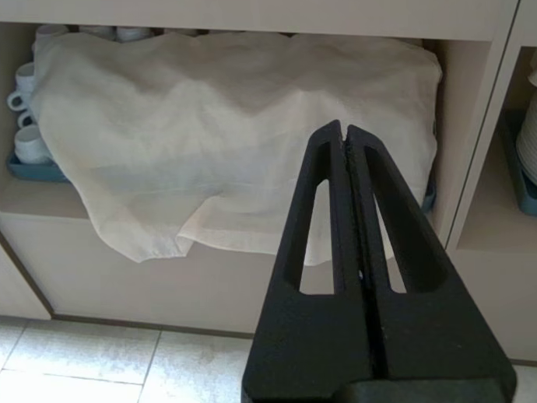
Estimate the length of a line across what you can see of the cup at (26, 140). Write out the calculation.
Actual size: about 7.3 cm
Edge pixels: (21, 128), (37, 163)
Apparent size = sqrt((37 - 21)^2 + (163 - 128)^2) = 38 px
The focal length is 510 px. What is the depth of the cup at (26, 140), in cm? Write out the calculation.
Depth = focal length * actual size / apparent size = 510 * 7.3 / 38 = 98.0 cm
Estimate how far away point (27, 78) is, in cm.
93.2
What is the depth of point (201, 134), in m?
0.856
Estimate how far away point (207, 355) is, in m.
1.123
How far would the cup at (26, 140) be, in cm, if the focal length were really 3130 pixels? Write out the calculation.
Depth = focal length * actual size / apparent size = 3130 * 7.3 / 38 = 601.3 cm
